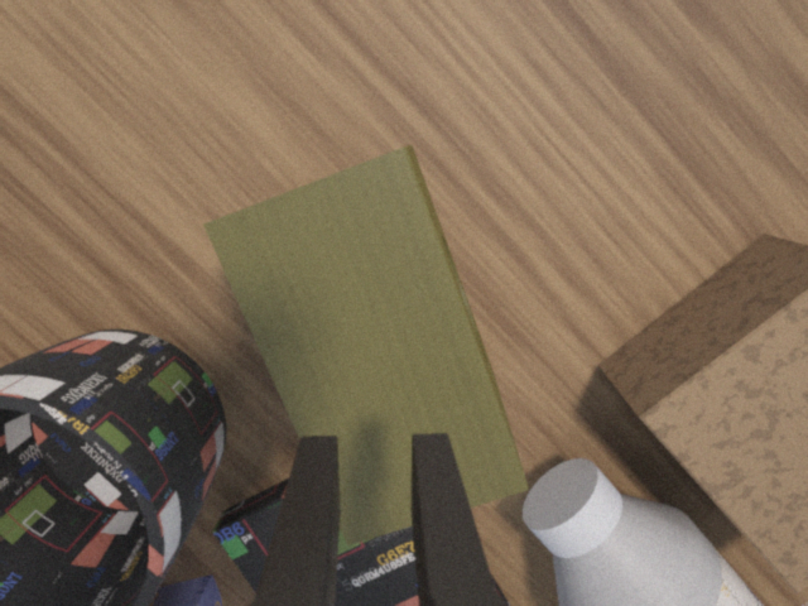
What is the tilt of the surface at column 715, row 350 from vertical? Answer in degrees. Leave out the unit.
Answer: 1
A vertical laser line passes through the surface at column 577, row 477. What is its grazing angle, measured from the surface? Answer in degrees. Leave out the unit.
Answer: 0
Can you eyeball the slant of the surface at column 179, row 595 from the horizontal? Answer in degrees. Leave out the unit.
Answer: 90
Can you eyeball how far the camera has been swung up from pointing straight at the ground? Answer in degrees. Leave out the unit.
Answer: 15
